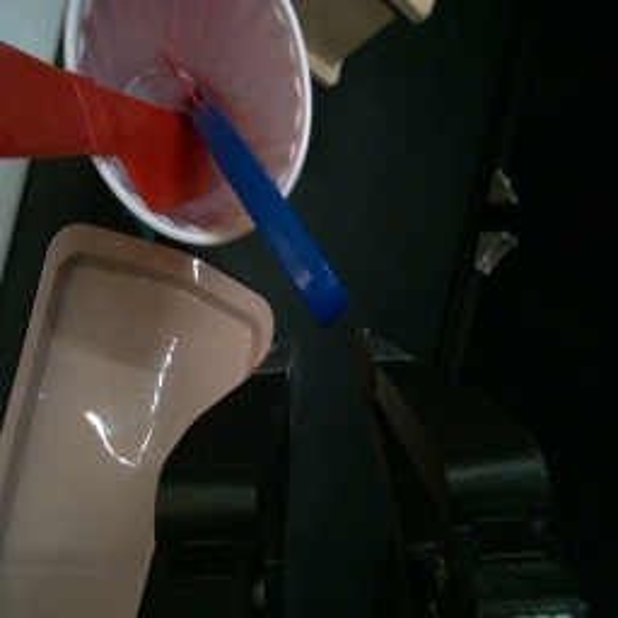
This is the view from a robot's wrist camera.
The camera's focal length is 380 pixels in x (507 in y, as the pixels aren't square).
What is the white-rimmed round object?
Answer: A cup-like container
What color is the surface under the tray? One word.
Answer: Black
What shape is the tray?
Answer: The tray is rectangular with rounded corners.
How far is point (196, 512) from me, looking through this camera?
Answer: Depth: 7.1 cm.
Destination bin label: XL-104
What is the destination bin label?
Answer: The destination bin label is XL-104.
Between point (500, 42) and the blue handle at (269, 216), what's closest to the camera?
Answer: The blue handle at (269, 216), I think.
